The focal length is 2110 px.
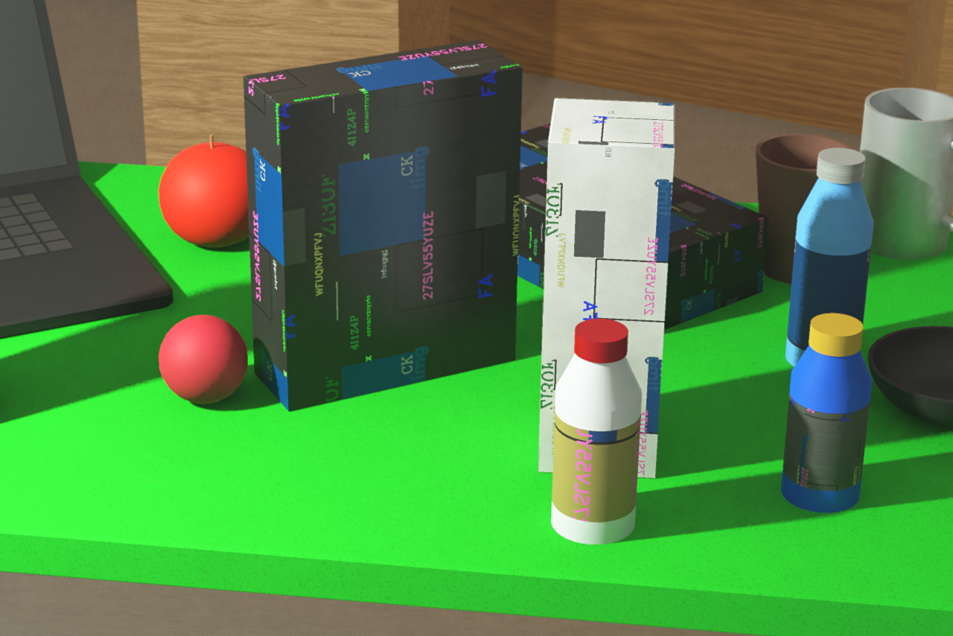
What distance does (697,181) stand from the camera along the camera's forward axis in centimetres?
389.5

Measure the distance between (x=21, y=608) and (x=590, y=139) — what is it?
162.9 cm

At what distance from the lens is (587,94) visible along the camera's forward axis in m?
4.304

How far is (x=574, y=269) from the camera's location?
1.222 meters

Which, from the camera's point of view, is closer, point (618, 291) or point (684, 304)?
point (618, 291)

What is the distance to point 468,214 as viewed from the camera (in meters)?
1.350

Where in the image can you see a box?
(383, 220)

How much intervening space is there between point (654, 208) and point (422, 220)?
0.191 m

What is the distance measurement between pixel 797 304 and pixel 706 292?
0.312 feet

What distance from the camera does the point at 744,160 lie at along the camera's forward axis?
3.991m

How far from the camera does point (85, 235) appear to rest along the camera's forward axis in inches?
61.46

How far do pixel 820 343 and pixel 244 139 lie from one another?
230.4 centimetres

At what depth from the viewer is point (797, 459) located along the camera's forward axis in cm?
124.0

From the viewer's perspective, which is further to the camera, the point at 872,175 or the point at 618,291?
the point at 872,175

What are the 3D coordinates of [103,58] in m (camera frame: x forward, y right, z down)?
(4.460, -0.788, -0.549)

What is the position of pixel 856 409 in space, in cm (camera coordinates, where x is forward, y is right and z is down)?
(122.0, 22.0, 5.3)

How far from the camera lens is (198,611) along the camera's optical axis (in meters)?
2.621

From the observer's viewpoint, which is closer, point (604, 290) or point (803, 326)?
point (604, 290)
